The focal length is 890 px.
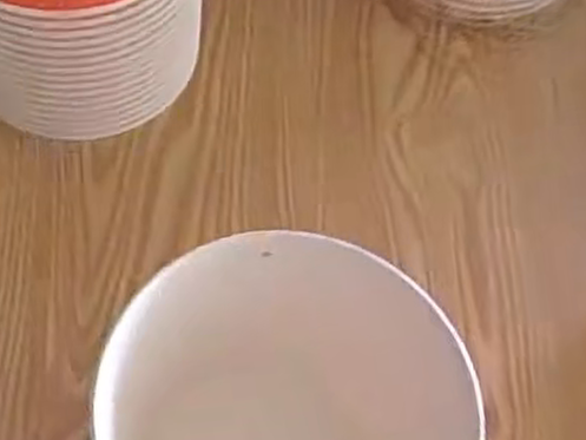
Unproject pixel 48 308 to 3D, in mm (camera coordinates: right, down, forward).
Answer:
(-147, 53, 523)

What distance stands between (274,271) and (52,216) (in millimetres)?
176

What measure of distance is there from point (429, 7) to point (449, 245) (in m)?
0.186

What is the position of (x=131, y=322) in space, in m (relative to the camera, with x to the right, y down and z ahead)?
(-0.070, 0.045, 0.383)

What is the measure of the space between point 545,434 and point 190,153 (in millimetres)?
275

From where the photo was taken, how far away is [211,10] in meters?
0.649

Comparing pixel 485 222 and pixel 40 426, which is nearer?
pixel 40 426

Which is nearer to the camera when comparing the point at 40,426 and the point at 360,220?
the point at 40,426

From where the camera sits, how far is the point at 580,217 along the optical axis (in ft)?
1.956

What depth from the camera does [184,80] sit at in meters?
0.607

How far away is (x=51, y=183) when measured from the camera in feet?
1.845

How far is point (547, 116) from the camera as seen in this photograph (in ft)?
2.106

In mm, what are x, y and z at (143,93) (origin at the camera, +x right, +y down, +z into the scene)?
(-98, -83, 582)

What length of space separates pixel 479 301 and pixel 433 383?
0.342ft

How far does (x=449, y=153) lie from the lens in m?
0.610

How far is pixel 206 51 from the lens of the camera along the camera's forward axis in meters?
0.630

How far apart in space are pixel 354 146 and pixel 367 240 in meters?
0.072

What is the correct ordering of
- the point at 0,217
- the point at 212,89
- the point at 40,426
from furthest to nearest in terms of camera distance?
1. the point at 212,89
2. the point at 0,217
3. the point at 40,426

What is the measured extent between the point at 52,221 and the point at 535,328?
0.998 feet

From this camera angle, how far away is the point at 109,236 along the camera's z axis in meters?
0.551

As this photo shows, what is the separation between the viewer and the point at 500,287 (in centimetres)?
56.3

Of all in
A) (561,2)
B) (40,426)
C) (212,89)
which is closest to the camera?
(40,426)
